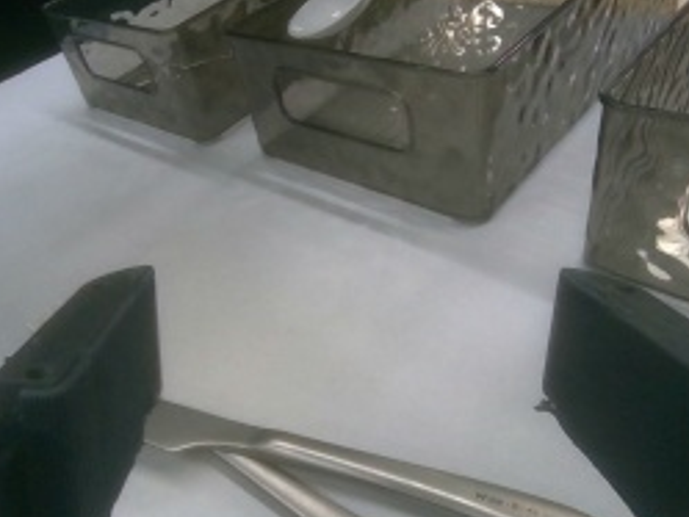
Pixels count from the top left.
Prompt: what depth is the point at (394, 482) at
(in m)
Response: Estimated at 0.193 m.

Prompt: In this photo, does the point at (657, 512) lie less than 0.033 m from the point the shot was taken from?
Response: No.

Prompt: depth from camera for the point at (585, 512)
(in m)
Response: Its depth is about 0.180 m.

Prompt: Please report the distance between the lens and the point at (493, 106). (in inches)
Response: The depth is 9.8 in.

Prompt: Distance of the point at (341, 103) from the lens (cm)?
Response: Approximately 29.0 cm.

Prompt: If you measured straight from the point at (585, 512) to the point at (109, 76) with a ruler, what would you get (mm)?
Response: About 383 mm, straight-line.

